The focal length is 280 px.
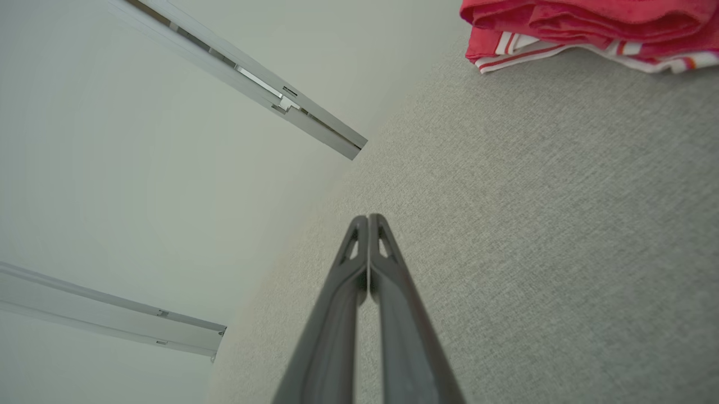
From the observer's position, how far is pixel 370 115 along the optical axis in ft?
2.346

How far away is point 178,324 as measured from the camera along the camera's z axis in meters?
1.194

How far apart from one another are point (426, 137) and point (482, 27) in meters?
0.106

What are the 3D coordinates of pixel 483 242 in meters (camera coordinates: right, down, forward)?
(0.080, 0.027, 0.177)

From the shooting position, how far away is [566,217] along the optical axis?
0.476 feet

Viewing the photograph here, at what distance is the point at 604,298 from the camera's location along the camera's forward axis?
120mm

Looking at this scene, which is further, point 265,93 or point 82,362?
point 82,362

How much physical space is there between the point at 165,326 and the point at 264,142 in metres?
0.973

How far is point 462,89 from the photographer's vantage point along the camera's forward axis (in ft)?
0.892

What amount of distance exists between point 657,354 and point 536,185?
9.5 centimetres

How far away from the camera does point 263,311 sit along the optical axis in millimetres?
443

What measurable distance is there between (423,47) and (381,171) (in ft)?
1.495

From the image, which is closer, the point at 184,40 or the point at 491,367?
the point at 491,367

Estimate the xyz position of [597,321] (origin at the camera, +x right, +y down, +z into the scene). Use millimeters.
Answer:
(106, 54, 118)

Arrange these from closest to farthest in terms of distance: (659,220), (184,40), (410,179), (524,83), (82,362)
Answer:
(659,220) < (524,83) < (410,179) < (184,40) < (82,362)

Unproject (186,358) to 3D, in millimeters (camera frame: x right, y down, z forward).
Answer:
(-710, 655, 1107)

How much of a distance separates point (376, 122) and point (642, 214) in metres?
0.646

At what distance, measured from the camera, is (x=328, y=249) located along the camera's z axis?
34.3 cm

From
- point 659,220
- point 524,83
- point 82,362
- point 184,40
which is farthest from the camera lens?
point 82,362

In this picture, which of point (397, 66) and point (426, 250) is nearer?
point (426, 250)

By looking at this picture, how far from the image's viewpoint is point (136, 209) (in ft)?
2.642

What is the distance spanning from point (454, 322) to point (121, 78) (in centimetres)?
82.2

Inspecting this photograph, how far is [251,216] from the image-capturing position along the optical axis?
2.841 ft
